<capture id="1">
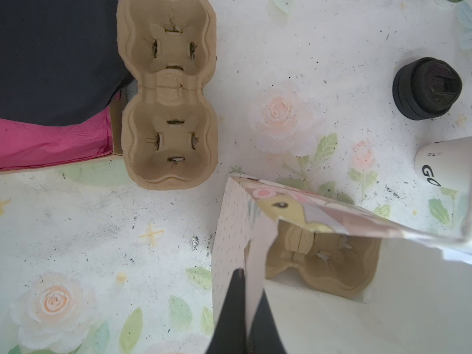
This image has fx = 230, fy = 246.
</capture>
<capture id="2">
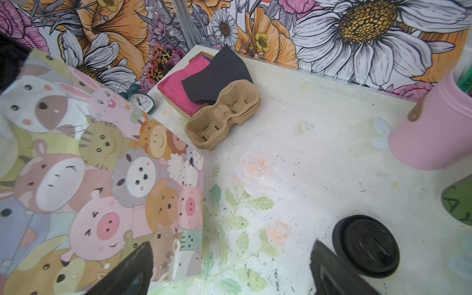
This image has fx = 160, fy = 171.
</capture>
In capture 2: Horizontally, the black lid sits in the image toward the right.
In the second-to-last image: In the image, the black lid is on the right.
